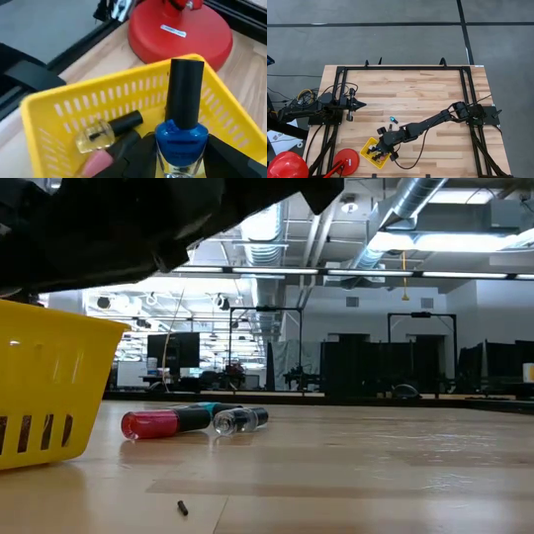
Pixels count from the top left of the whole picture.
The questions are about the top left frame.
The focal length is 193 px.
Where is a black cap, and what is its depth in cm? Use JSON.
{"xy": [186, 89], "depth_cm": 8.9}
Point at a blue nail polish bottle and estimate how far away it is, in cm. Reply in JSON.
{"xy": [180, 140], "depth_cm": 9.0}
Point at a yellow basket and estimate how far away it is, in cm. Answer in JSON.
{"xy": [60, 102], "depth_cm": 14.6}
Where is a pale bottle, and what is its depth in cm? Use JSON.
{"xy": [105, 132], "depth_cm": 17.2}
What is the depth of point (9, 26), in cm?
126.8
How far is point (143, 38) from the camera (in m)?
0.237
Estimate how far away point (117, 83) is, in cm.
16.0
